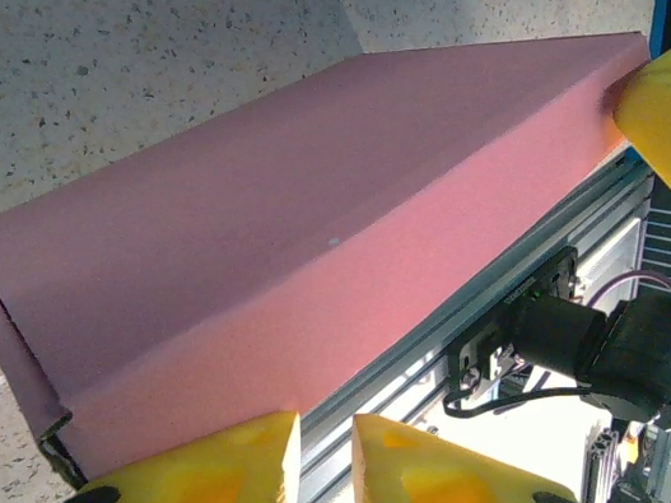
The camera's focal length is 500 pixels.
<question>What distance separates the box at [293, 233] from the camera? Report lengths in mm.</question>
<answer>The box at [293, 233] sits about 93 mm away.</answer>
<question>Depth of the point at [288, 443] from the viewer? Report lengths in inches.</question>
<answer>Around 3.0 in.</answer>
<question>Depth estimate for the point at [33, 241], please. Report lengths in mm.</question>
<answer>Its depth is about 127 mm.</answer>
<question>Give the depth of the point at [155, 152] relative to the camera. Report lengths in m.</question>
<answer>Estimated at 0.181 m.</answer>
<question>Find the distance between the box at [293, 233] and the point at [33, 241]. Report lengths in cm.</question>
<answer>Roughly 7.9 cm.</answer>
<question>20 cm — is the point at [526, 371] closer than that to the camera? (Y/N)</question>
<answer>N</answer>
